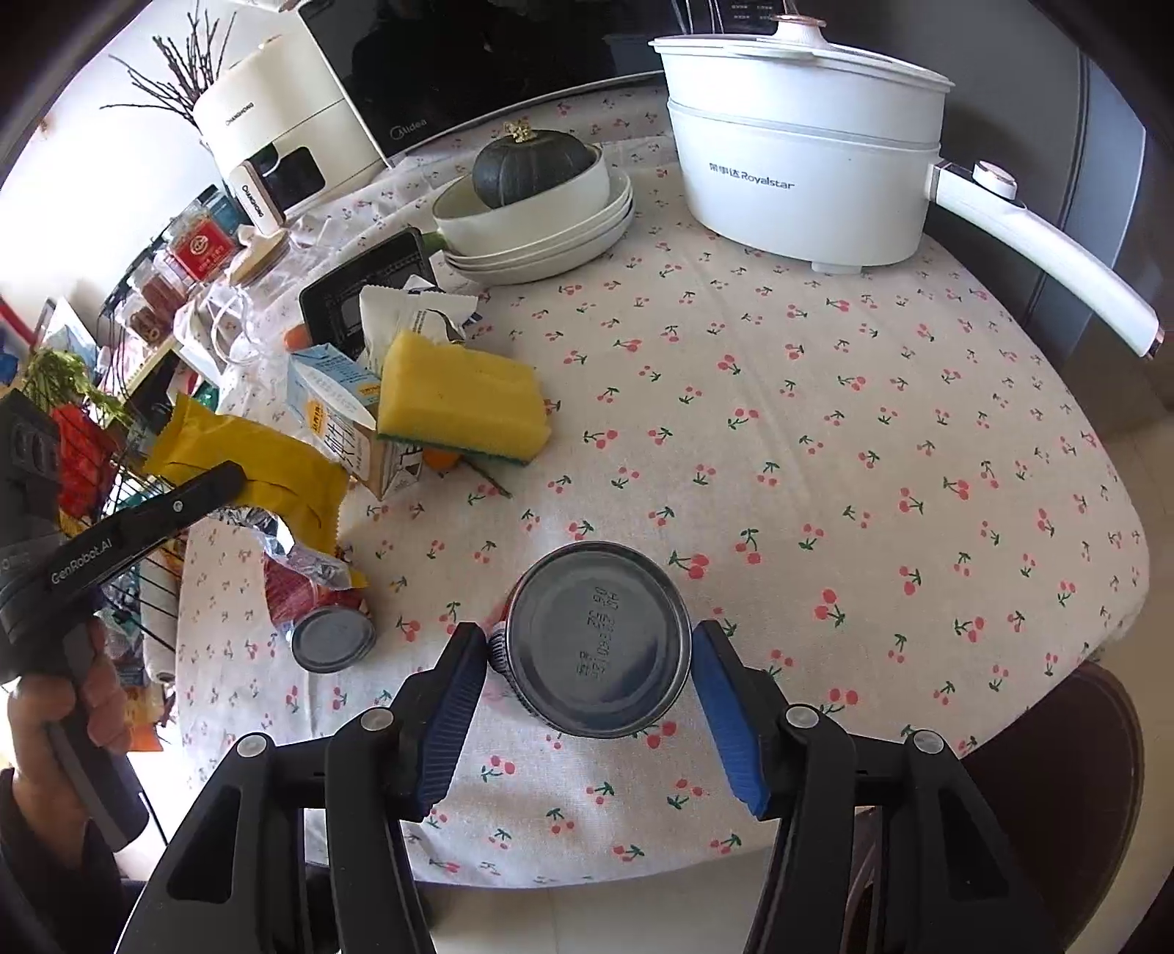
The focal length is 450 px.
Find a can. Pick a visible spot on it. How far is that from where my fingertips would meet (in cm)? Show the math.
Where the fingertips would meet: pixel (593, 640), depth: about 12.9 cm
Can: pixel (593, 643), depth: about 10.8 cm
Forward = object depth - fingertip depth = 10.8 - 12.9 = -2.1 cm
Right of the fingertips: about 0.0 cm
Down from the fingertips: about -0.5 cm
Straight-line distance = sqrt(forward^2 + right^2 + down^2) = sqrt((-2.1)^2 + 0.0^2 + (-0.5)^2) = 2.2 cm
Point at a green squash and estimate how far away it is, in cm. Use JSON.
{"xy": [523, 164], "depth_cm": 26.2}
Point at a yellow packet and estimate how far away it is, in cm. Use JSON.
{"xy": [291, 481], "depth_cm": 19.0}
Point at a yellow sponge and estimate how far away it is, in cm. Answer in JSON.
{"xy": [446, 395], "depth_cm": 20.8}
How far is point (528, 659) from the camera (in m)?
0.10
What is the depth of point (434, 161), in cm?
36.9
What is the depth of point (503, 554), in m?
0.23
